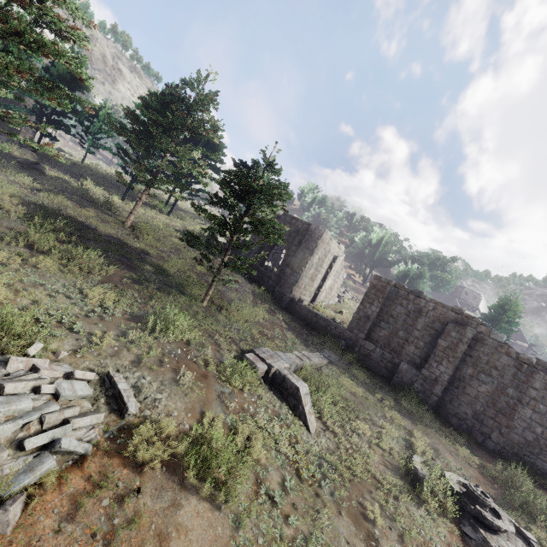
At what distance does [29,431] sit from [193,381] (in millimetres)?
3661

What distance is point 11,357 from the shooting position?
5328 millimetres

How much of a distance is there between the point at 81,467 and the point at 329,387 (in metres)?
9.42

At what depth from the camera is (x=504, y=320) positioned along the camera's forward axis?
114 feet

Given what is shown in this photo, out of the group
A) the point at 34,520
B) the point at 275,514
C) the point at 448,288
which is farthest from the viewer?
the point at 448,288

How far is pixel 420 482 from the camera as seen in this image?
30.2 ft

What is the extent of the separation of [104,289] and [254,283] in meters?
12.3

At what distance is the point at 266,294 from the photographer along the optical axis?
64.3ft

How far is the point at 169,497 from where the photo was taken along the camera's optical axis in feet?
16.2

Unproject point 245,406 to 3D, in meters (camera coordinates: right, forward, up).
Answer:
(-0.83, 8.22, -3.99)

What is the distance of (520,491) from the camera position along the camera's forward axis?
10.9 m

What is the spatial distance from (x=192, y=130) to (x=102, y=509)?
755 inches

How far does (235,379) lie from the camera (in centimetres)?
859

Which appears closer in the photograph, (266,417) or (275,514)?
(275,514)

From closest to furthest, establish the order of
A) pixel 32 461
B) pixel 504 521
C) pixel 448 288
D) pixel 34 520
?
pixel 34 520, pixel 32 461, pixel 504 521, pixel 448 288

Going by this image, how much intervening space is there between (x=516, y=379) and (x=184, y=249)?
20824mm

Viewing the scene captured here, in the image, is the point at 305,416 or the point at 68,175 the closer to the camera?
the point at 305,416

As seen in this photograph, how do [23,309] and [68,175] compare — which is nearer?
[23,309]

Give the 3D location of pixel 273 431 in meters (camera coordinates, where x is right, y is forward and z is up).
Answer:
(-0.01, 7.98, -4.60)

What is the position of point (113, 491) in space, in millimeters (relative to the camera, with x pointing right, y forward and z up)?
(-2696, 4602, -3674)

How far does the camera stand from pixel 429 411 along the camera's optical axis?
13.9 m

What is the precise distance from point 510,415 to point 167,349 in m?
17.0

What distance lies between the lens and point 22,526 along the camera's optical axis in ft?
12.2
